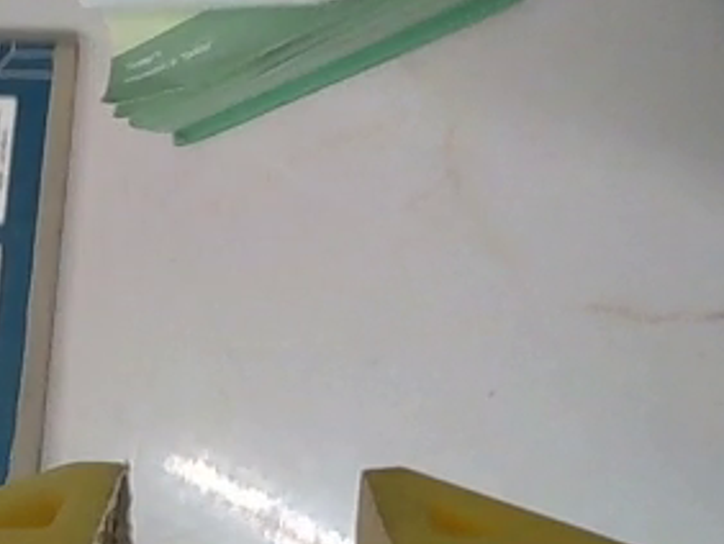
<question>Measure the straight-line distance from the spot at [388, 175] to the spot at [181, 370].
1. 69 millimeters
2. 130 millimeters</question>
<answer>1</answer>
<question>How far apart are the spot at [468, 111] and the spot at [419, 3] in real space, point to point?
1. 25 millimeters
2. 41 millimeters</question>
<answer>1</answer>
<question>In this picture, how far from the camera is the spot at [468, 111]?
1. 211 millimeters
2. 368 millimeters</question>
<answer>1</answer>
<question>Could you figure out which of the spot at [360, 29] and the spot at [181, 370] is farther away?
1. the spot at [181, 370]
2. the spot at [360, 29]</question>
<answer>1</answer>
<question>The spot at [388, 175] and the spot at [83, 268]: which one is nearer to the camera?
1. the spot at [388, 175]
2. the spot at [83, 268]</question>
<answer>1</answer>
